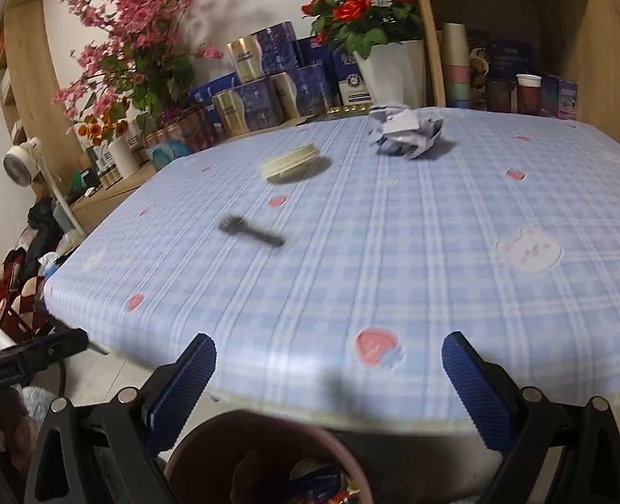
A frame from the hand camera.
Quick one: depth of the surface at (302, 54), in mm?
724
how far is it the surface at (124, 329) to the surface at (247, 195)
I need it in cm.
23.7
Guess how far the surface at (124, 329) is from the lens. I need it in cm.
24.4
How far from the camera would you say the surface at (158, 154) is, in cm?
82.4
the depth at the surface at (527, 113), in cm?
46.0
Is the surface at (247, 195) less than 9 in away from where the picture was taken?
No
